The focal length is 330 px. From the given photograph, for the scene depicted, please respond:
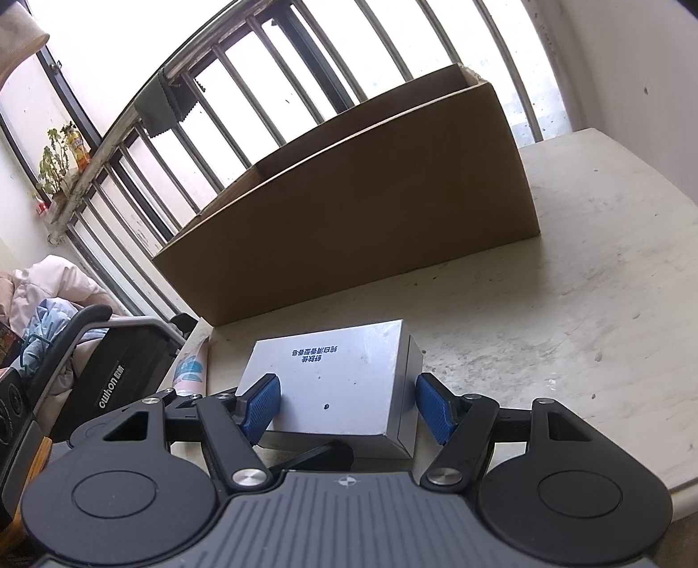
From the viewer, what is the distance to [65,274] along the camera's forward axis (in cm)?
50.8

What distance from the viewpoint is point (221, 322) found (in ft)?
1.238

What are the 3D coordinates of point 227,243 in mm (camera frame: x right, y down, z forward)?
(-112, -37, 290)

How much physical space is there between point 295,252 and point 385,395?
0.615 ft

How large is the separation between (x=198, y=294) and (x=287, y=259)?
0.138 meters

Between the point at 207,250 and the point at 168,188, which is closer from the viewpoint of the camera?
the point at 207,250

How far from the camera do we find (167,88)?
0.694 metres

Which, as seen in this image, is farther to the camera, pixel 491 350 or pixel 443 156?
pixel 443 156

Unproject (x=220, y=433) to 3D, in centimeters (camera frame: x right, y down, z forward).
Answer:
(-3.1, 3.6, 7.0)

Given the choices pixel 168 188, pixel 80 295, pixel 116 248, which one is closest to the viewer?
pixel 80 295

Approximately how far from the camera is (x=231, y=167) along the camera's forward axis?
86.8 cm

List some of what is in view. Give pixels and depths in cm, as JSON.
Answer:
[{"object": "black bag", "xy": [114, 380], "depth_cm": 45.3}, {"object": "white box", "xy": [337, 380], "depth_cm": 12.7}, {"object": "cardboard box", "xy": [359, 219], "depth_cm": 24.4}]

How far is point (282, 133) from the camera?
0.814 meters

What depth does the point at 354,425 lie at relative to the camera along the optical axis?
0.111m

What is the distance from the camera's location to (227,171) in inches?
34.47

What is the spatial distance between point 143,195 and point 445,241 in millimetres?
1111

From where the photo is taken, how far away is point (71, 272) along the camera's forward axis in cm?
53.0

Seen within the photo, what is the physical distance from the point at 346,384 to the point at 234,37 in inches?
35.99
